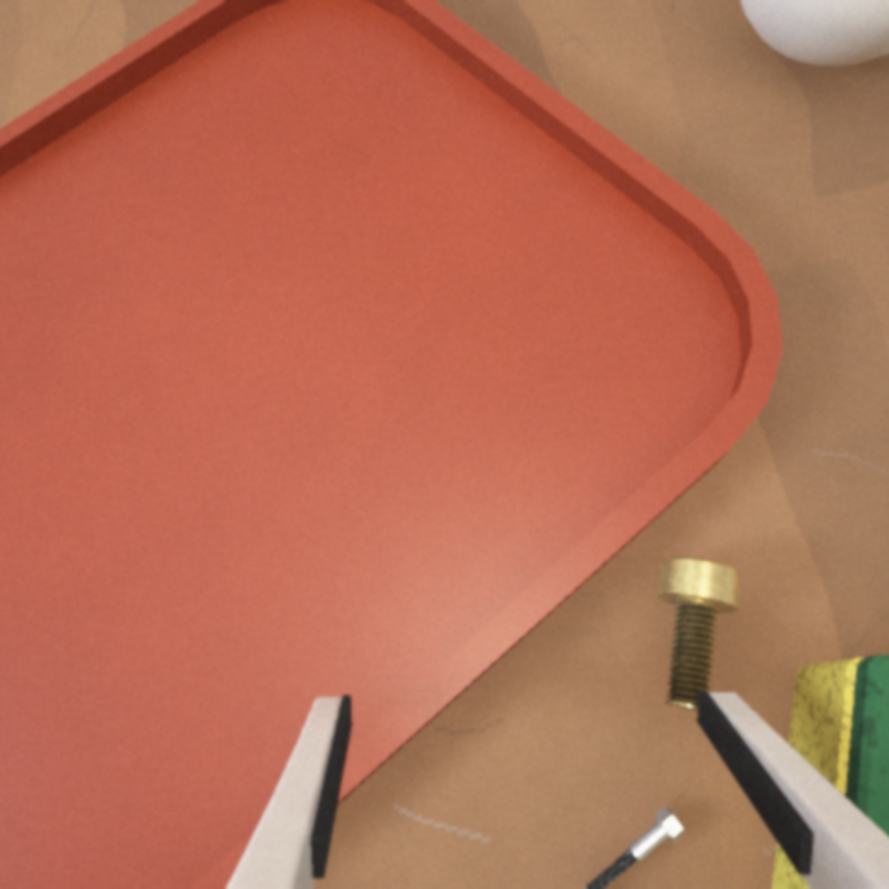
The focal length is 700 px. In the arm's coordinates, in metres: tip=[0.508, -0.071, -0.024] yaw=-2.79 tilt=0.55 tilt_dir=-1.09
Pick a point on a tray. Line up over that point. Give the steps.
Tray: pixel (237, 432)
Spot straight below the gripper: (520, 707)
Error right in the image ~ -0.063 m
Error up in the image ~ 0.063 m
Image right, in the arm's axes = (cos(yaw), sin(yaw)) = (cos(-2.79), sin(-2.79)) = (-0.939, -0.344)
Image up, in the arm's axes = (-sin(yaw), cos(yaw)) = (0.344, -0.939)
Move = error right * image right + error up * image up = -0.063 * (-0.939, -0.344) + 0.063 * (0.344, -0.939) = (0.081, -0.037) m
New position = tip + move = (0.508, -0.071) + (0.081, -0.037) = (0.589, -0.108) m
Distance to move = sqrt(0.081**2 + (-0.037)**2) = 0.089 m
Lined up before the move (within 0.02 m)? 0.089 >= 0.02, so no
